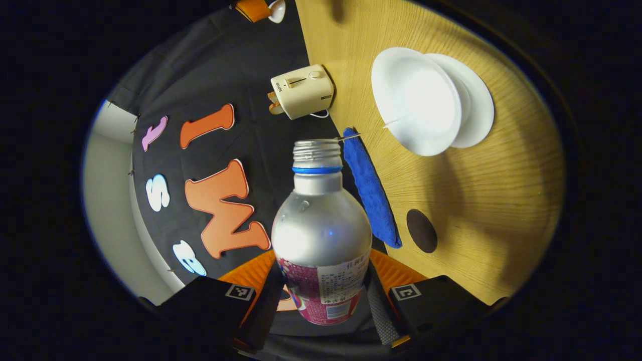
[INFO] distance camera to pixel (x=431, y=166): 16 centimeters
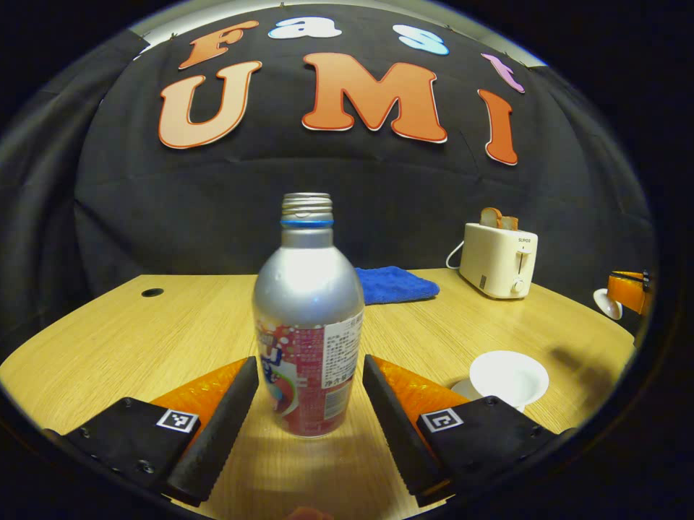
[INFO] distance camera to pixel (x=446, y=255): 62 centimeters
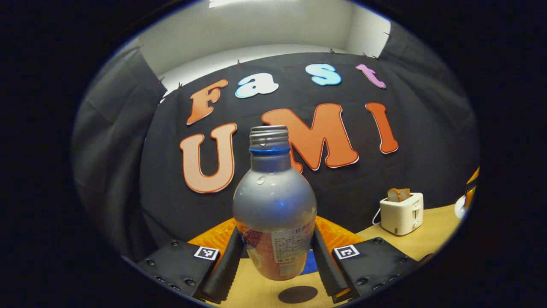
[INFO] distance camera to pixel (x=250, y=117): 55 centimeters
